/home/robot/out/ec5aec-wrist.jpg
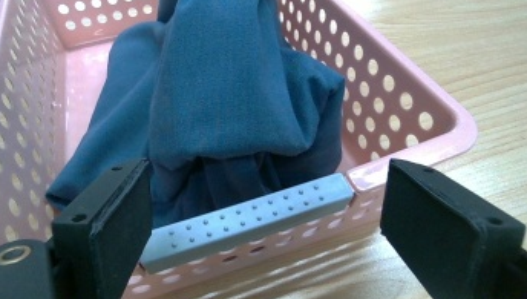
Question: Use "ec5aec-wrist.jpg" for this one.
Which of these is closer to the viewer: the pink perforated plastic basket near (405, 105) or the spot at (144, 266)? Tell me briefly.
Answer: That would be the spot at (144, 266).

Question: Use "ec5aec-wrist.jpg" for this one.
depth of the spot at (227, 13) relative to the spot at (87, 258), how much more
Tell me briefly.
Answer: Estimated 7.5 cm.

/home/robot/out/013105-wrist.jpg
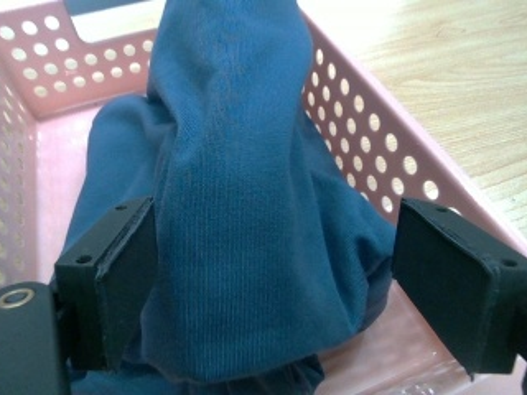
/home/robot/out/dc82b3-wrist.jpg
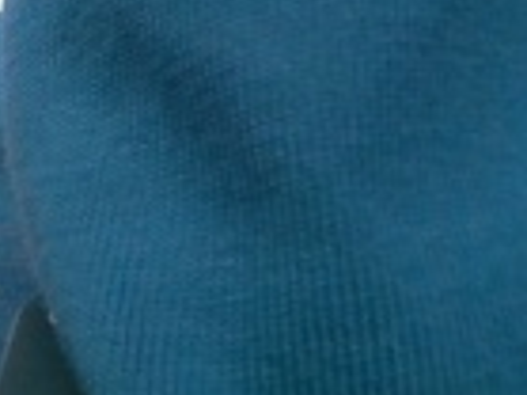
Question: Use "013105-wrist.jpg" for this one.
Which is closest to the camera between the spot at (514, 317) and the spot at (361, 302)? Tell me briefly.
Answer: It's the spot at (514, 317).

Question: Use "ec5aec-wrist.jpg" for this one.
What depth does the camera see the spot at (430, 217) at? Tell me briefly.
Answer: 8.0 cm.

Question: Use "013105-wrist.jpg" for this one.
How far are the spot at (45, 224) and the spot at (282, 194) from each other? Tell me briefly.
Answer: That's roughly 19.2 cm.

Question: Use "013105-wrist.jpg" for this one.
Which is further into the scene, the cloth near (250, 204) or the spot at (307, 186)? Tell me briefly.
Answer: The spot at (307, 186), I'd say.

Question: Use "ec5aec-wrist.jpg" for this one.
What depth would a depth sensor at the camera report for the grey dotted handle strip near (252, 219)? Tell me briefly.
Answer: 11.5 cm, roughly.

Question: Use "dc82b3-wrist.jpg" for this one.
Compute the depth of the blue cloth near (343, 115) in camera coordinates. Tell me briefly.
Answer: The blue cloth near (343, 115) sits about 6.3 cm away.

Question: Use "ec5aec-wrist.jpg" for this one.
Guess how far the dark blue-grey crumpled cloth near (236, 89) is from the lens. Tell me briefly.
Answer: That's 13.4 cm.

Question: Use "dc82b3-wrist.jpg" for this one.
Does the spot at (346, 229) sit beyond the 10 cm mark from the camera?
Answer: no

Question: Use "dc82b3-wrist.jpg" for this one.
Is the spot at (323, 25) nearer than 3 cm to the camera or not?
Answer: no

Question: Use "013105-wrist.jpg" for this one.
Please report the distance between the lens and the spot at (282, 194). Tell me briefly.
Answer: The camera is 10.2 cm from the spot at (282, 194).

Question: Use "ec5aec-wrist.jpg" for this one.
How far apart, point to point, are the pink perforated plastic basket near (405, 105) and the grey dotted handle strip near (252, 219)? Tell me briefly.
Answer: Around 11.0 cm, point to point.

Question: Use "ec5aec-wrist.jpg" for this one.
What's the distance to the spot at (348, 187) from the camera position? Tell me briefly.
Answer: The spot at (348, 187) sits about 12.4 cm away.

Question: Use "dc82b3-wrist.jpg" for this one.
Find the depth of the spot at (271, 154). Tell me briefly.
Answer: 6.3 cm, roughly.

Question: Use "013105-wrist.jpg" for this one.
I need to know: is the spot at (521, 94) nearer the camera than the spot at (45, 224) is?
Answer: no

